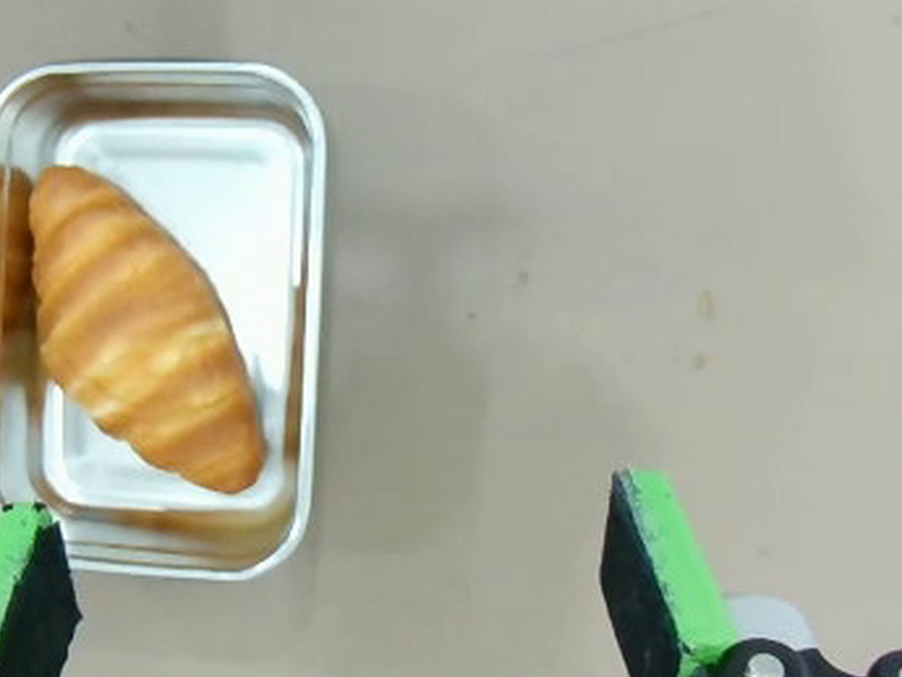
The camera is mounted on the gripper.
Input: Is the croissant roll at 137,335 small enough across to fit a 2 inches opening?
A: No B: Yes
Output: A
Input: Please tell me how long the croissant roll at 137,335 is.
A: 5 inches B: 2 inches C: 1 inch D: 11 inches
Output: A
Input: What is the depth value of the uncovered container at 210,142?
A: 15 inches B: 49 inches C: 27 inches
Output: A
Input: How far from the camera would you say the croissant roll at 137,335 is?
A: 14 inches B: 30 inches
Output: A
